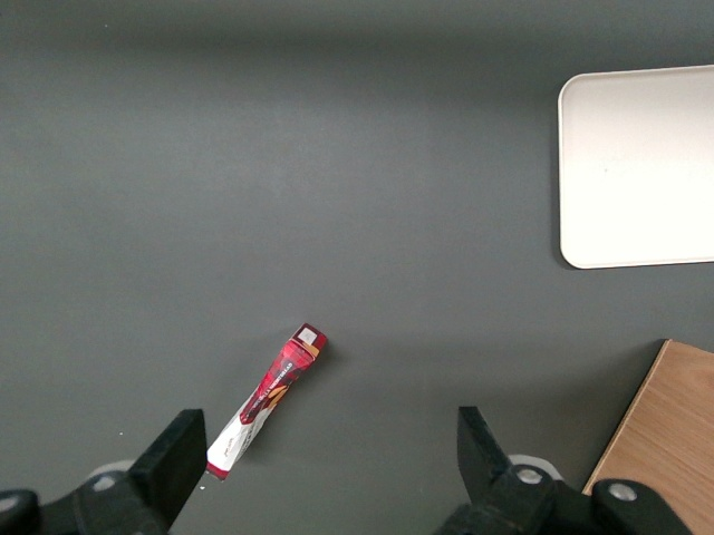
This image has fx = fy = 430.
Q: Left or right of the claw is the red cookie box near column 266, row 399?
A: Pretty sure it's left.
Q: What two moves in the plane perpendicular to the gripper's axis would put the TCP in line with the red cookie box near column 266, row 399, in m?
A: Go 0.104 m to the left and 0.167 m down.
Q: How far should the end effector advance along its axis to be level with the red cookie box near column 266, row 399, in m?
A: Roughly 0.357 m.
